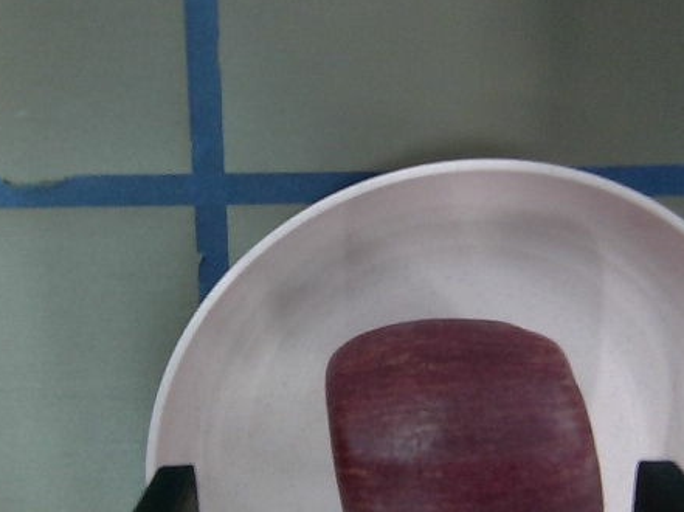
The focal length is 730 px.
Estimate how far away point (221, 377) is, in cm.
22.5
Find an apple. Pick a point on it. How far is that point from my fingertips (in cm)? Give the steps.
Where the fingertips would meet: pixel (413, 486), depth ≈ 15.9 cm
Apple: pixel (461, 484), depth ≈ 16.2 cm
Ahead = object depth − fingertip depth = 16.2 − 15.9 = 0.3 cm
Right of the fingertips ≈ 1.1 cm
Down from the fingertips ≈ 0.0 cm
Total distance = √(ahead² + right² + down²) = √(0.3² + 1.1² + 0.0²) = 1.1 cm
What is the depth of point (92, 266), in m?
0.229
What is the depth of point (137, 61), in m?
0.216
